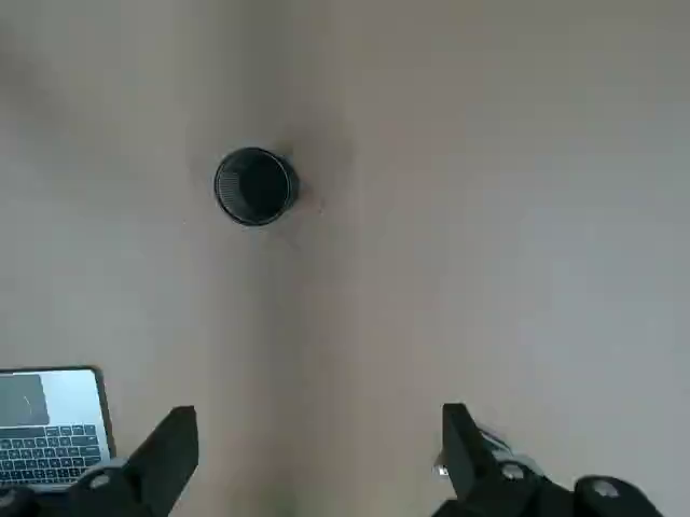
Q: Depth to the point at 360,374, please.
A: 61.7 centimeters
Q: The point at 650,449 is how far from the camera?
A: 62.3 centimeters
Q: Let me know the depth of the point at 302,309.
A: 60.2 centimeters
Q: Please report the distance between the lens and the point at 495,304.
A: 59.0 centimeters
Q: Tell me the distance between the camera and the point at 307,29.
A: 53.3 centimeters
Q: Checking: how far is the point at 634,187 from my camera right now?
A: 55.3 centimeters
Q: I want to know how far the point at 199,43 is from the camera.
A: 54.1 centimeters
